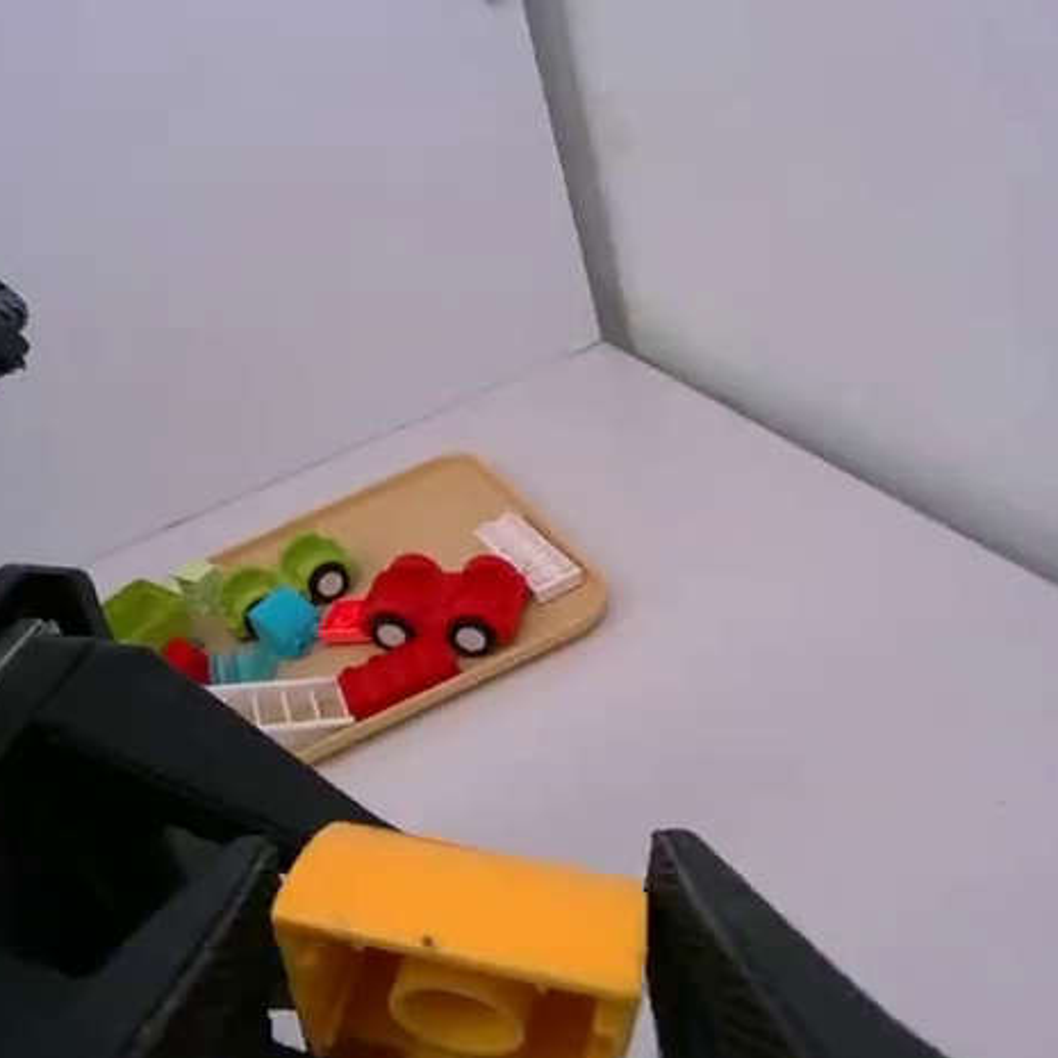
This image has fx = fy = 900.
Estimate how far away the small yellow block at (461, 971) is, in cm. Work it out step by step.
Real span: about 3.3 cm
Opposite edges: (276, 934), (637, 1007)
Span in pixels = sqrt((637 - 276)^2 + (1007 - 934)^2) = 368 px
Depth = focal length * real span / span in pixels = 900 * 3.3 / 368 = 8.1 cm
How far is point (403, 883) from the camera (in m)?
0.083
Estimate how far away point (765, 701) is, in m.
0.426
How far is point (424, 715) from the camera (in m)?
0.488
